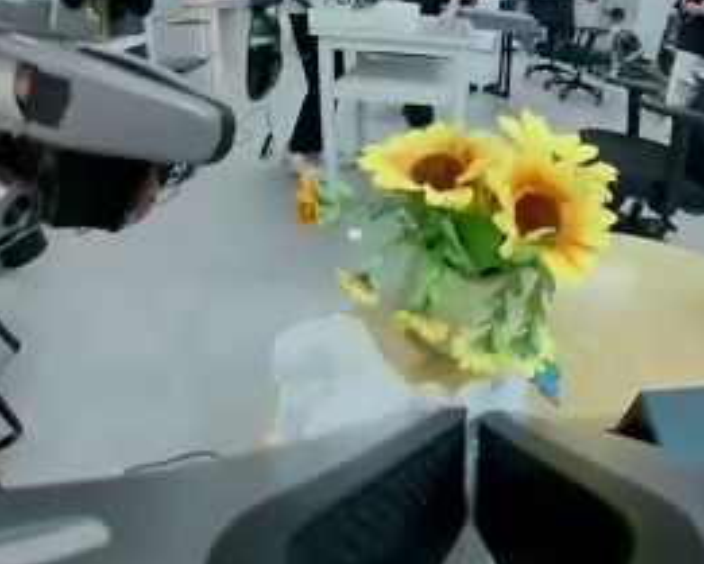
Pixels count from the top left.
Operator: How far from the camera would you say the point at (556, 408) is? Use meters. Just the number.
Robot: 0.270
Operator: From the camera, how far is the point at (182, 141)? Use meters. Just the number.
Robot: 0.159
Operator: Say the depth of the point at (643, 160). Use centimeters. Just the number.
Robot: 115.0
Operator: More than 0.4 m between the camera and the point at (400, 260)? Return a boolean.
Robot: False
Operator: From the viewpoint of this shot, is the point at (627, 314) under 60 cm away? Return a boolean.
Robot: True
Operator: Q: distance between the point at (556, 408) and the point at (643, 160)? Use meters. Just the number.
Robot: 1.348
